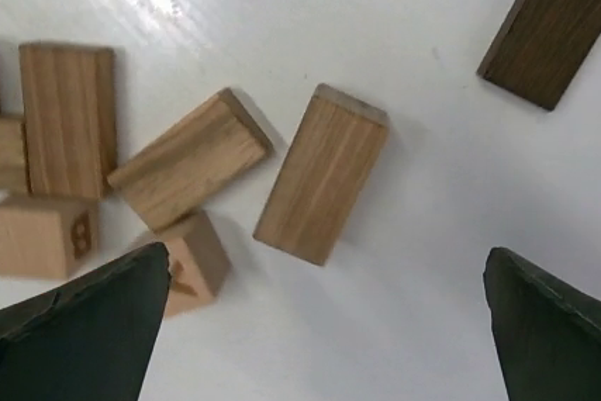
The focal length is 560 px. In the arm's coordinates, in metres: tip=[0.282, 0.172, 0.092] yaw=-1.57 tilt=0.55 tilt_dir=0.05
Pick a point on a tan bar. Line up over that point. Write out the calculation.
Tan bar: at (321, 175)
Where the gripper would land: (336, 192)
Gap right in the picture ≈ -0.005 m
Gap up in the picture ≈ 0.006 m
Picture right, in the arm's axes = (cos(yaw), sin(yaw)) = (cos(-1.57), sin(-1.57)) = (0.001, -1.000)
Picture up, in the arm's axes = (-sin(yaw), cos(yaw)) = (1.000, 0.001)
Move = gap right * picture right + gap up * picture up = -0.005 * (0.001, -1.000) + 0.006 * (1.000, 0.001) = (0.006, 0.005) m
New position = tip + move = (0.282, 0.172) + (0.006, 0.005) = (0.288, 0.177) m
Distance to move = sqrt(0.006^2 + 0.005^2) = 0.008 m
Lined up to begin with (within 0.02 m)? 0.008 < 0.02, so yes
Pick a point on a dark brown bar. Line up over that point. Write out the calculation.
Dark brown bar: at (562, 11)
Where the gripper would land: (336, 192)
Gap right in the picture ≈ 0.077 m
Gap up in the picture ≈ 0.062 m
Picture right, in the arm's axes = (cos(yaw), sin(yaw)) = (cos(-1.57), sin(-1.57)) = (0.001, -1.000)
Picture up, in the arm's axes = (-sin(yaw), cos(yaw)) = (1.000, 0.001)
Move = gap right * picture right + gap up * picture up = 0.077 * (0.001, -1.000) + 0.062 * (1.000, 0.001) = (0.062, -0.077) m
New position = tip + move = (0.282, 0.172) + (0.062, -0.077) = (0.344, 0.095) m
Distance to move = sqrt(0.062^2 + (-0.077)^2) = 0.099 m
Lined up to begin with (within 0.02 m)? 0.099 >= 0.02, so no
